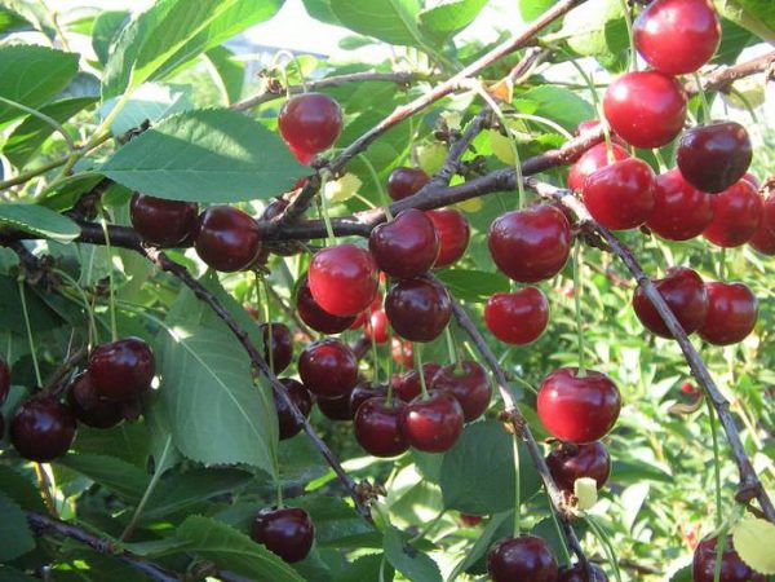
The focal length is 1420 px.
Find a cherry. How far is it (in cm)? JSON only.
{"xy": [578, 405], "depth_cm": 37.6}
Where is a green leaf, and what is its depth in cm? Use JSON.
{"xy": [207, 159], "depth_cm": 38.3}
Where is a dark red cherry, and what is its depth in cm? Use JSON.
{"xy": [646, 107], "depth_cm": 35.1}
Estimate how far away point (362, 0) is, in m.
0.471
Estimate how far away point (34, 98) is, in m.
0.436
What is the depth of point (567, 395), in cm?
37.8
